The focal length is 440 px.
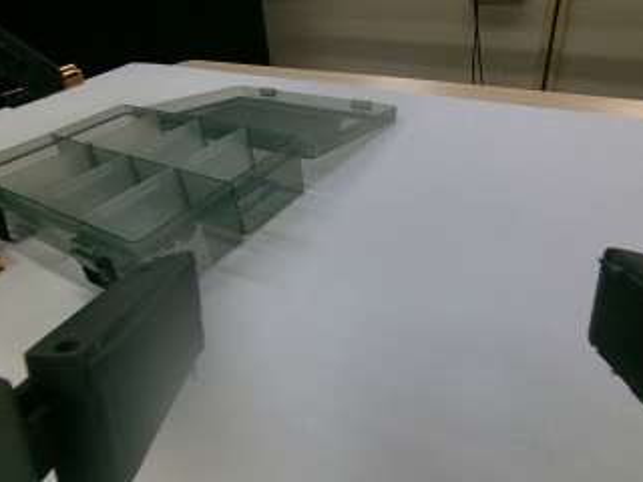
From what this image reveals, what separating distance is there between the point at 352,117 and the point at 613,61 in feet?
4.22

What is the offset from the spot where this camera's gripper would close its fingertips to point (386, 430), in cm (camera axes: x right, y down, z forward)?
(0.7, 6.5, 5.1)

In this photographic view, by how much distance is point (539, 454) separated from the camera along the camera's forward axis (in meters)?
0.15

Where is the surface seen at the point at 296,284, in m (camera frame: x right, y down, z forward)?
(-0.013, 0.023, 0.235)

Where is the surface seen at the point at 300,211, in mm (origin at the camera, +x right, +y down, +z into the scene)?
(-13, -19, 291)

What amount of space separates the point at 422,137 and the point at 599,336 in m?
0.29

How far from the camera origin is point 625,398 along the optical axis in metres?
0.16

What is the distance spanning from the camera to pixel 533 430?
0.15 meters

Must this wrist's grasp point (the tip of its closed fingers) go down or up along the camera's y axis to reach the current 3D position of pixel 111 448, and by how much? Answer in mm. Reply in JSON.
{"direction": "down", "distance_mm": 22}

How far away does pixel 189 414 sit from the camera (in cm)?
18.1

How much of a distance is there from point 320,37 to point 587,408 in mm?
1699

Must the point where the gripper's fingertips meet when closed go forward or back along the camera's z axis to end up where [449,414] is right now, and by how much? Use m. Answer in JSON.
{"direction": "forward", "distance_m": 0.052}

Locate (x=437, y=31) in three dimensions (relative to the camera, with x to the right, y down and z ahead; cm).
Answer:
(38.9, -70.5, 143.0)

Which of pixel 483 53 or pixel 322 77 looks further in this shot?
pixel 483 53

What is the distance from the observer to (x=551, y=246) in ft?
0.76

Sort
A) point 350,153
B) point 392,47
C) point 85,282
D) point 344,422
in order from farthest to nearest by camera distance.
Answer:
point 392,47, point 350,153, point 85,282, point 344,422

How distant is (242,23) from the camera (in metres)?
1.34

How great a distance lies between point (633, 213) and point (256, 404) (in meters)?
0.23

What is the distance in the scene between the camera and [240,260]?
25.8 cm

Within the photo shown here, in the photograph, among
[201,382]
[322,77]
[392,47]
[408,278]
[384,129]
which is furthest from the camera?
[392,47]

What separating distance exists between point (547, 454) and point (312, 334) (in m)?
0.11

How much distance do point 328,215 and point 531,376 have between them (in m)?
0.15

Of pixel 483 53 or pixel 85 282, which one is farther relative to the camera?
pixel 483 53

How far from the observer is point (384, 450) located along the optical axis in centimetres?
15.6

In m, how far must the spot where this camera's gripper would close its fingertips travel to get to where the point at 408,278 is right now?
0.12

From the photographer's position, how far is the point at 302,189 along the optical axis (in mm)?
308

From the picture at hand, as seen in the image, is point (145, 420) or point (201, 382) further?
point (201, 382)
